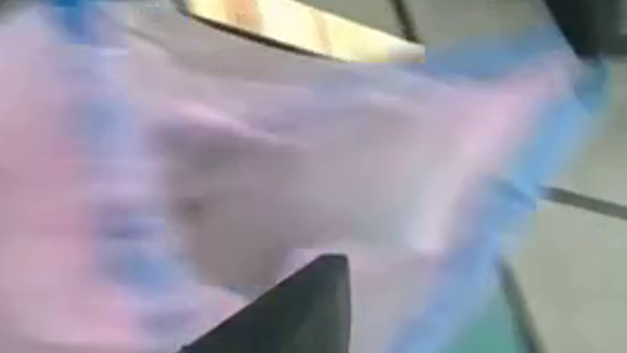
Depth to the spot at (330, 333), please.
10 centimetres
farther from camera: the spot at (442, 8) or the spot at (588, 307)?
the spot at (442, 8)
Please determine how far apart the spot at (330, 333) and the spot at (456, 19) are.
305 centimetres
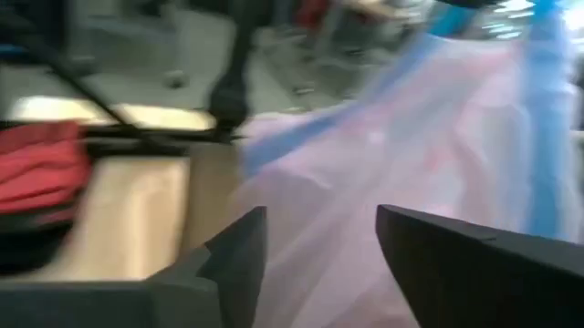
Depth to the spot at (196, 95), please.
236 centimetres
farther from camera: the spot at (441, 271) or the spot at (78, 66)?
the spot at (78, 66)
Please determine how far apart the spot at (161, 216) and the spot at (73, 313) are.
47 centimetres
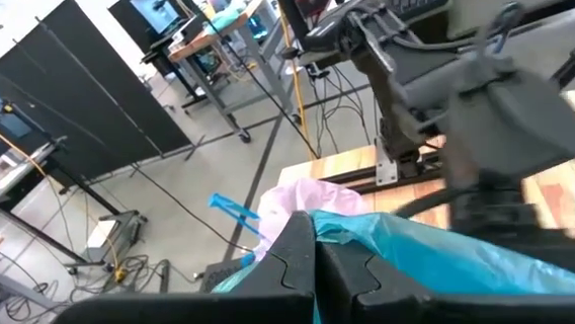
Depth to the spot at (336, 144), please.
233 centimetres
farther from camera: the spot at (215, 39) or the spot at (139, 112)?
the spot at (139, 112)
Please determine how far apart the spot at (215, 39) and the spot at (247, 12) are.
31 centimetres
